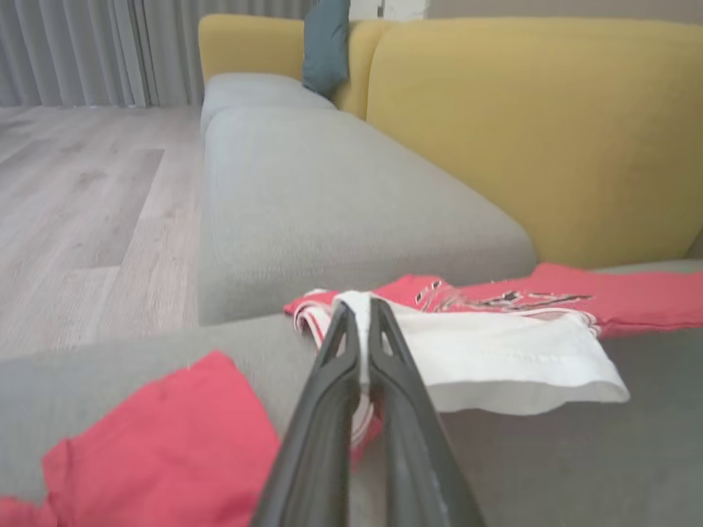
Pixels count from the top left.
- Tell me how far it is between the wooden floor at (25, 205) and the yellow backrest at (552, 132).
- Roughly 1708mm
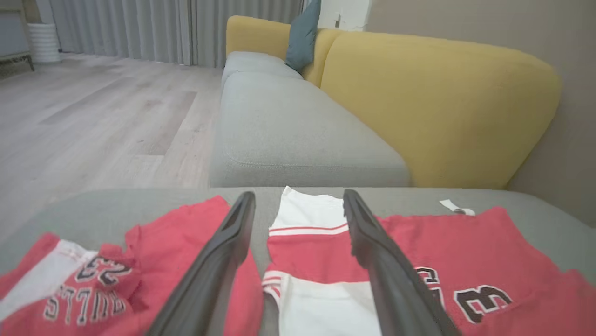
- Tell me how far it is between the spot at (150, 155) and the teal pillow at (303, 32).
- Roughly 1304mm
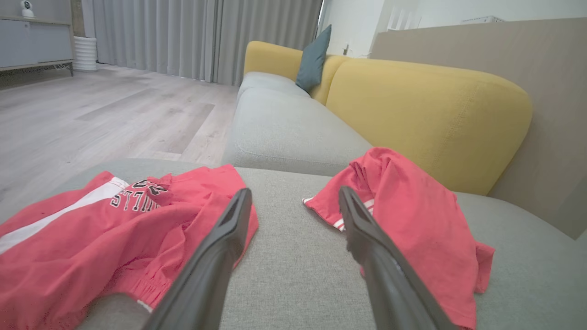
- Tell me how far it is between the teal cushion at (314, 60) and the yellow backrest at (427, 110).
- Roughly 1297mm
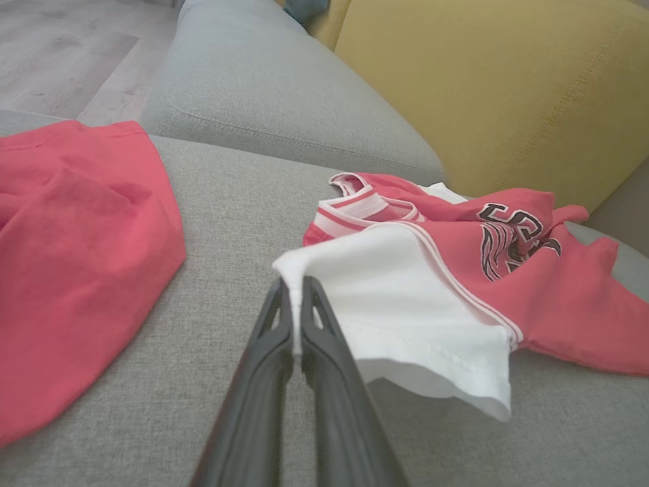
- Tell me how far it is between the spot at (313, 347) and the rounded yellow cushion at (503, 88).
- Roughly 716mm
